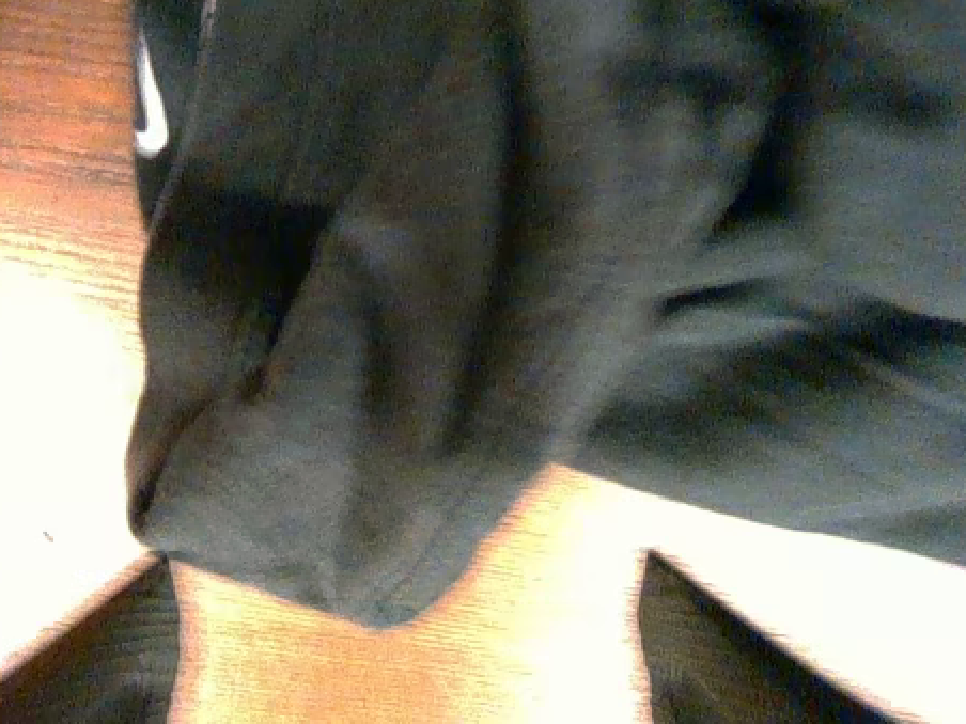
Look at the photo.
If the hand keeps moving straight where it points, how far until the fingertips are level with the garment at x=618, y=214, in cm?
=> 5.3cm.
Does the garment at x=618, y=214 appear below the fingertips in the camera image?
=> No.
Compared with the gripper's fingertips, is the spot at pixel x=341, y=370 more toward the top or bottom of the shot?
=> Top.
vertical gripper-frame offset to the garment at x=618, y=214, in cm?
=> 3.7cm up.
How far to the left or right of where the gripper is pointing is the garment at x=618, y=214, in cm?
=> 3.8cm to the right.
